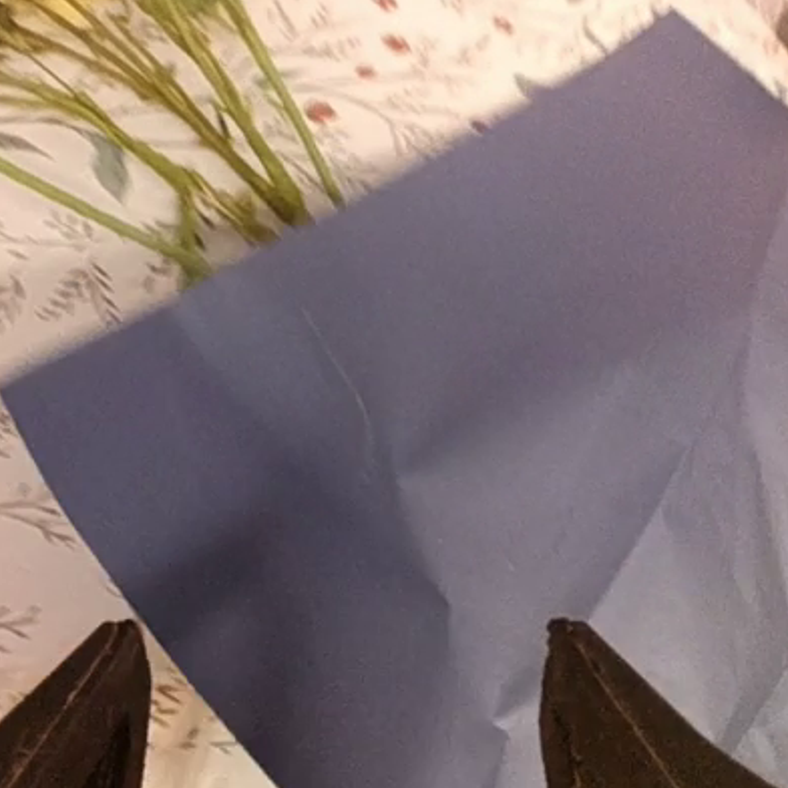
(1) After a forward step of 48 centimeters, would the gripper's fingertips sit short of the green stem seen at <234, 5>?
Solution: no
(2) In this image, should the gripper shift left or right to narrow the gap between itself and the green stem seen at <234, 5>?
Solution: left
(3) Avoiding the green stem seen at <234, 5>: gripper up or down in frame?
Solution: down
